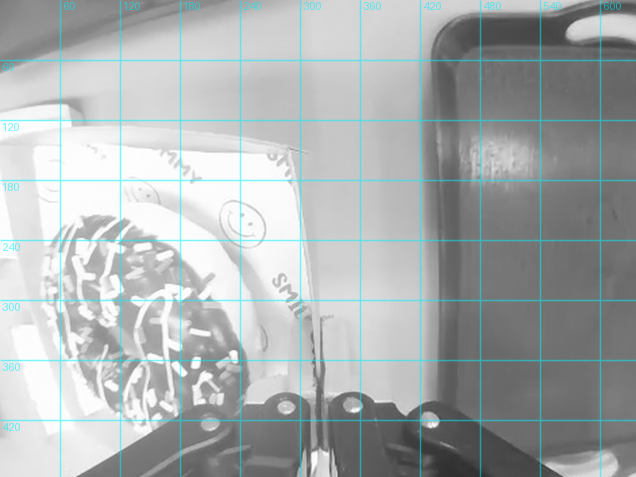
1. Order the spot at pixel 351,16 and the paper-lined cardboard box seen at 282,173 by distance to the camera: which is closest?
the paper-lined cardboard box seen at 282,173
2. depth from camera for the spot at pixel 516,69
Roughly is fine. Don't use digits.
three hundred ten millimetres
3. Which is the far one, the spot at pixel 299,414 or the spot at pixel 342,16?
the spot at pixel 342,16
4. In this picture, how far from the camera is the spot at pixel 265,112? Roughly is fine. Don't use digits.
three hundred forty-four millimetres
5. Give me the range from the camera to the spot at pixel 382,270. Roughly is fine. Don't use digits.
three hundred sixty-five millimetres
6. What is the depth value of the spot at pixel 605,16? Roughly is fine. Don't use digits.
two hundred eighty-eight millimetres
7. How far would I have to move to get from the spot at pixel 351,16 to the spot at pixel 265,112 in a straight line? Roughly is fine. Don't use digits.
ninety-three millimetres
